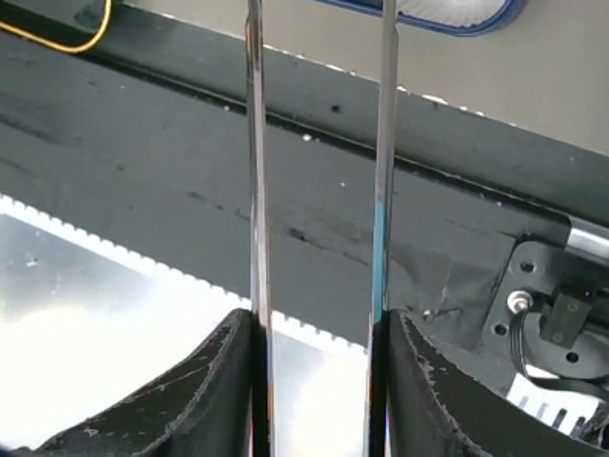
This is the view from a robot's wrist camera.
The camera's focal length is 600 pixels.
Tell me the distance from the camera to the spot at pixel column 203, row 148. approximately 37.2 cm
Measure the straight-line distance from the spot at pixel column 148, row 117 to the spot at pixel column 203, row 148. approximately 4.2 cm
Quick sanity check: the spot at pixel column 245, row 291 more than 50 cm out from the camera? no
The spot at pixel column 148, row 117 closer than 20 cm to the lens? no
